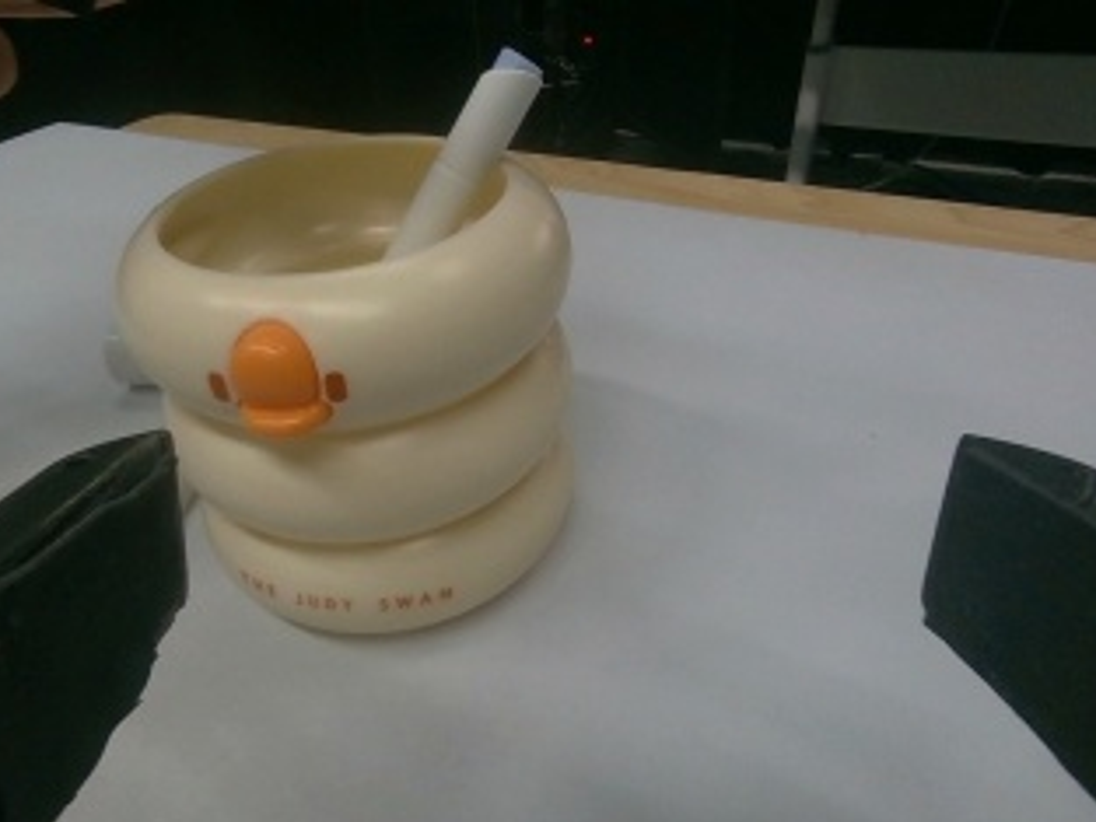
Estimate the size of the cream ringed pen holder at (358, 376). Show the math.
Real size: about 12.7 cm
Edge pixels: (341, 141), (348, 631)
Size in the image = sqrt((348 - 341)^2 + (631 - 141)^2) = 490 px
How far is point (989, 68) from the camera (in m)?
1.36
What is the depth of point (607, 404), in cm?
26.3
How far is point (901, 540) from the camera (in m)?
0.20
